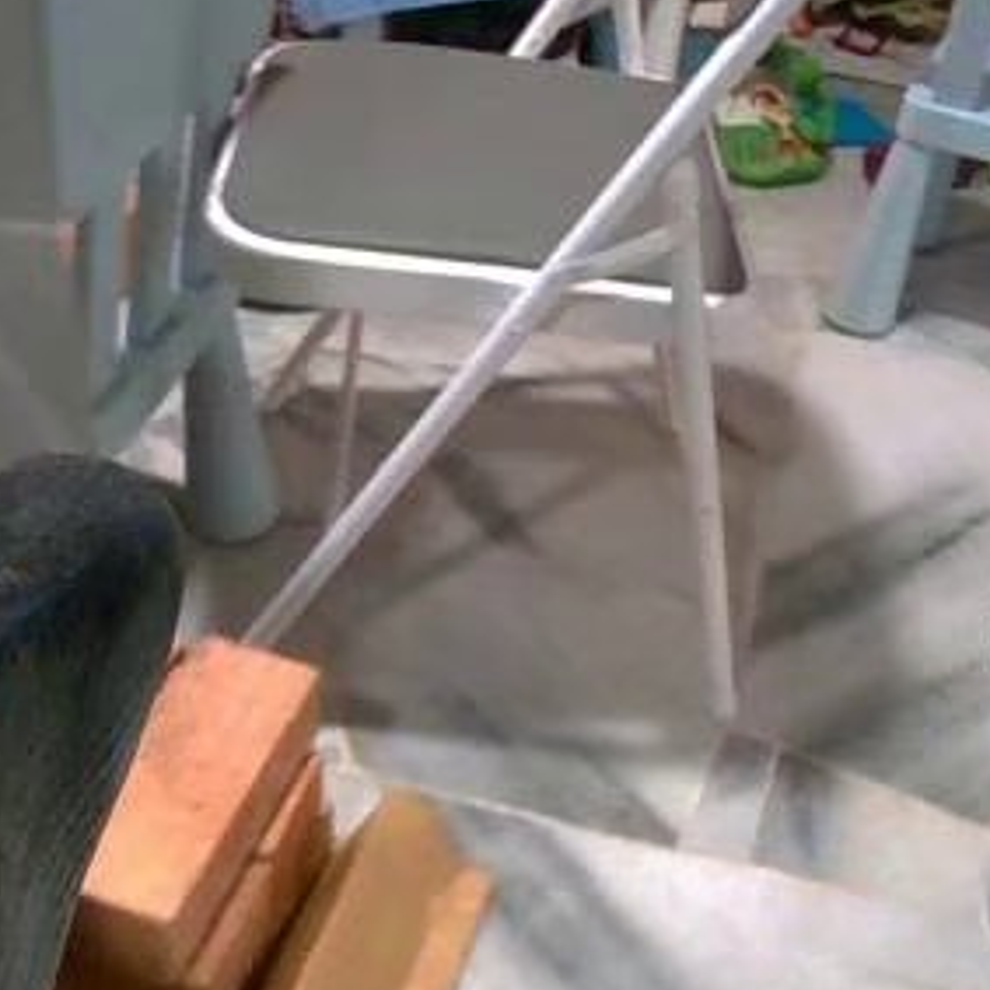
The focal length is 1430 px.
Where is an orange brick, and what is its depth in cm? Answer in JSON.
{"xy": [232, 732], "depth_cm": 87.3}
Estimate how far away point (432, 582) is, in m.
1.261
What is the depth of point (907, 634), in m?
1.262
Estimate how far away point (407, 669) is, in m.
1.180
